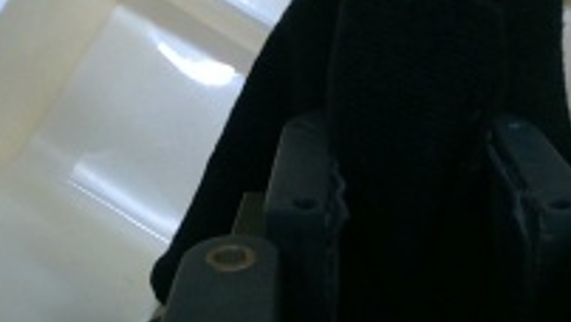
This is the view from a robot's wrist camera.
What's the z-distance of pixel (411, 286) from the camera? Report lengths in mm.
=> ~90 mm.
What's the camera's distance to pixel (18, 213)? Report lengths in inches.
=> ~6.3 in.
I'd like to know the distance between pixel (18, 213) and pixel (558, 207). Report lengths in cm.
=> ~13.1 cm.
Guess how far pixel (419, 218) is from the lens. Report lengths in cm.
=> ~8.9 cm.
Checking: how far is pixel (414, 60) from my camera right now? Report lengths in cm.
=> ~8.6 cm.
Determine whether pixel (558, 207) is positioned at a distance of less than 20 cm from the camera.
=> Yes.
